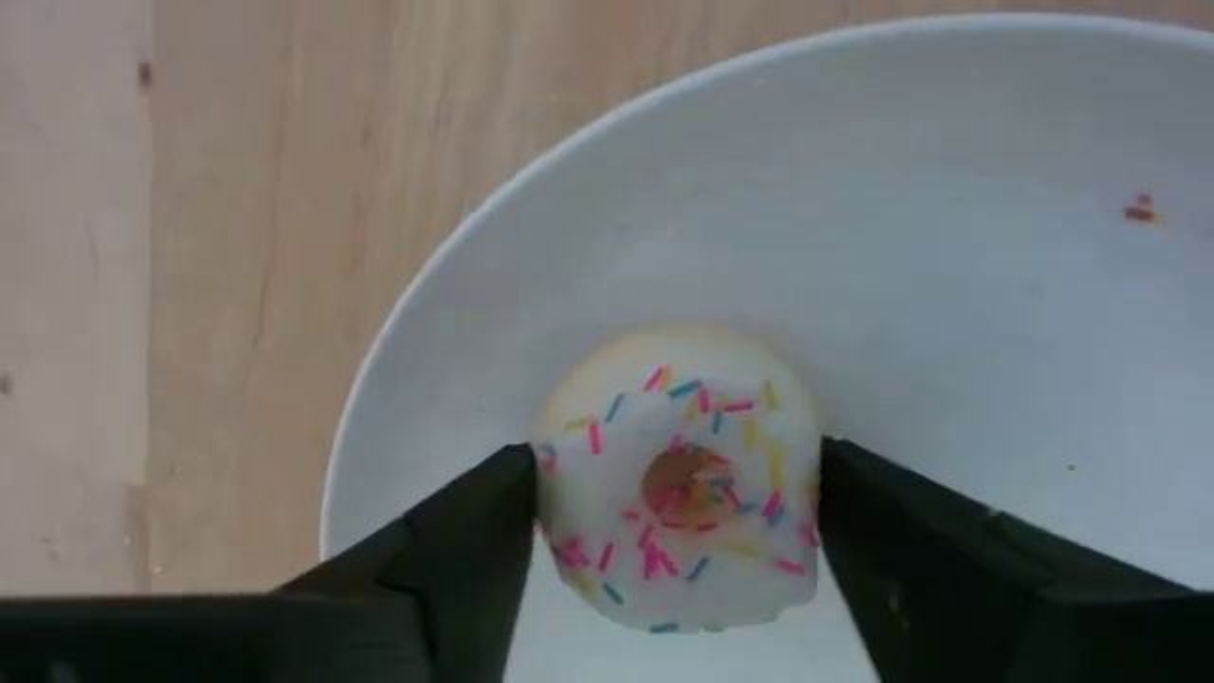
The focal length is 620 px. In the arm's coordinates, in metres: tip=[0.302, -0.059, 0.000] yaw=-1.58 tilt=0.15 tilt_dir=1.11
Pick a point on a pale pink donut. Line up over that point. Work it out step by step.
Pale pink donut: pixel (678, 480)
Where the gripper would land: (668, 454)
Offset right in the picture: about 0.003 m
Offset up in the picture: about 0.004 m
Picture right, in the arm's axes = (cos(yaw), sin(yaw)) = (cos(-1.58), sin(-1.58)) = (-0.009, -1.000)
Picture up, in the arm's axes = (-sin(yaw), cos(yaw)) = (1.000, -0.009)
Move = offset right * picture right + offset up * picture up = 0.003 * (-0.009, -1.000) + 0.004 * (1.000, -0.009) = (0.004, -0.003) m
Target = tip + move = (0.302, -0.059) + (0.004, -0.003) = (0.306, -0.062) m
Length of the move = sqrt(0.004^2 + (-0.003)^2) = 0.005 m
Lined up before the move (within 0.02 m)? 0.005 < 0.02, so yes
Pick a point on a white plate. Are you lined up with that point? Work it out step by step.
White plate: pixel (987, 226)
Where the gripper would land: (668, 454)
Offset right in the picture: about 0.046 m
Offset up in the picture: about 0.041 m
Picture right, in the arm's axes = (cos(yaw), sin(yaw)) = (cos(-1.58), sin(-1.58)) = (-0.009, -1.000)
Picture up, in the arm's axes = (-sin(yaw), cos(yaw)) = (1.000, -0.009)
Move = offset right * picture right + offset up * picture up = 0.046 * (-0.009, -1.000) + 0.041 * (1.000, -0.009) = (0.041, -0.046) m
Target = tip + move = (0.302, -0.059) + (0.041, -0.046) = (0.343, -0.105) m
Length of the move = sqrt(0.041^2 + (-0.046)^2) = 0.062 m
Lined up (within 0.02 m)? 0.062 >= 0.02, so no
